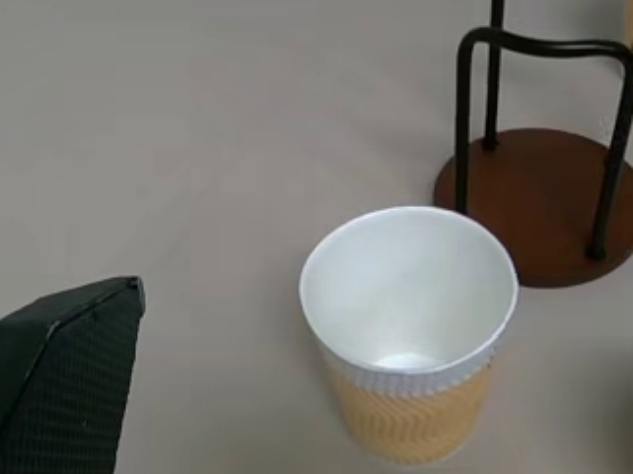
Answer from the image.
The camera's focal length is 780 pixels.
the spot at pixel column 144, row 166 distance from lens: 460 millimeters.
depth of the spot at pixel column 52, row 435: 73 millimeters.
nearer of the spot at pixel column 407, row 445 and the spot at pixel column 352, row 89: The spot at pixel column 407, row 445.
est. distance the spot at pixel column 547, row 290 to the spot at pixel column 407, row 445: 114 millimeters.
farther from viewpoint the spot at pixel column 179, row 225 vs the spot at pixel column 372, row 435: The spot at pixel column 179, row 225.
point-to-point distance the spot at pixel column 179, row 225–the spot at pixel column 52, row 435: 354 millimeters.
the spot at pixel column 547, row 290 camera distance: 359 millimeters.
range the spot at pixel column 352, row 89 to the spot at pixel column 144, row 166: 135 millimeters.
